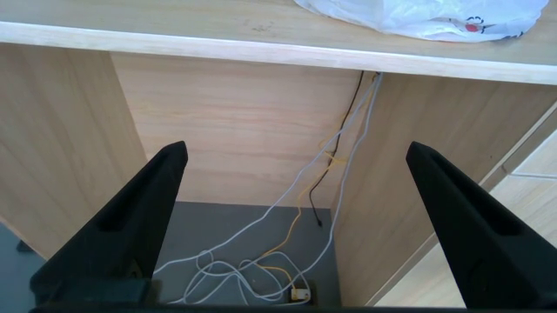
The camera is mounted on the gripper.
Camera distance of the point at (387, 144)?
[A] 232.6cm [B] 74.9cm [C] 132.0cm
B

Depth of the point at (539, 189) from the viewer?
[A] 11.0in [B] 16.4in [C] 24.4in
B

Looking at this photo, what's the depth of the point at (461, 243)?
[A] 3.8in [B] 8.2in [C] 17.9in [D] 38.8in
A

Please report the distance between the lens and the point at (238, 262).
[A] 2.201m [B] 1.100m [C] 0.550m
B

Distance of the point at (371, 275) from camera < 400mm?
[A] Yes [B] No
B

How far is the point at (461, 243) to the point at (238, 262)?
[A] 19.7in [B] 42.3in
B

